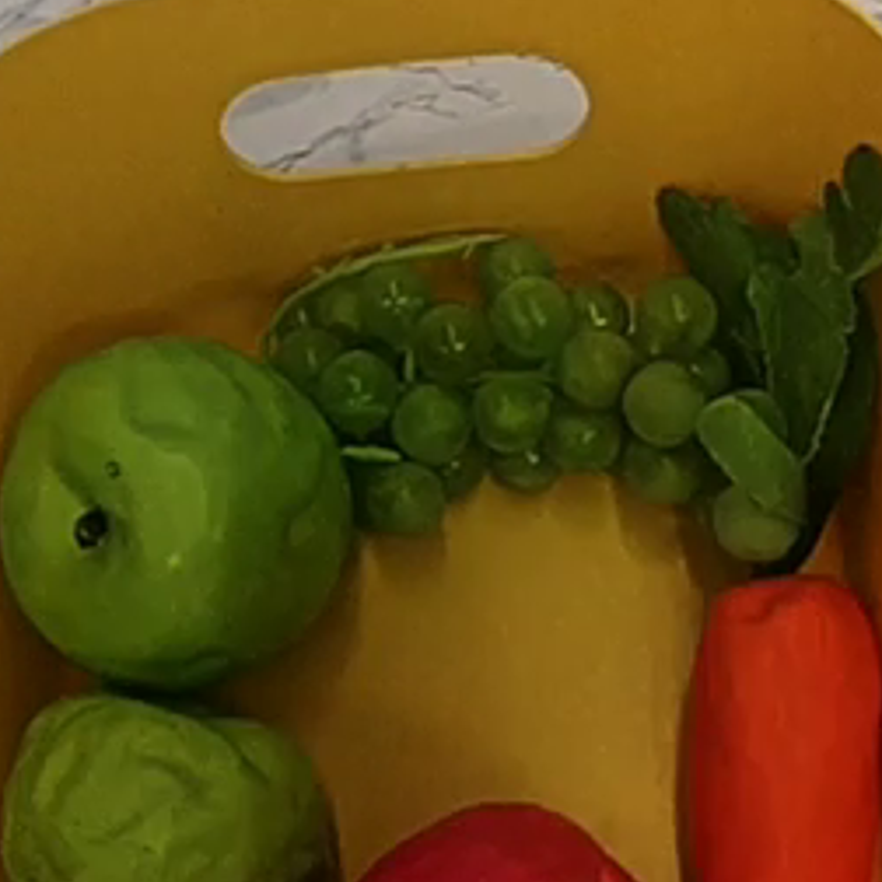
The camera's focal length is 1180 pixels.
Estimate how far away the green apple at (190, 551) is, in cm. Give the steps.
Physical span ≈ 7.0 cm
Edge pixels: (100, 355), (243, 667)
Span in the image = √((243 - 100)² + (667 - 355)²) = 343 px
Distance = focal length × physical span / span in the image = 1180 × 7.0 / 343 = 24.1 cm
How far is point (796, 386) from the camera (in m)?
0.25
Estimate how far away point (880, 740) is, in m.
0.24
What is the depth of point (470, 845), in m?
0.20
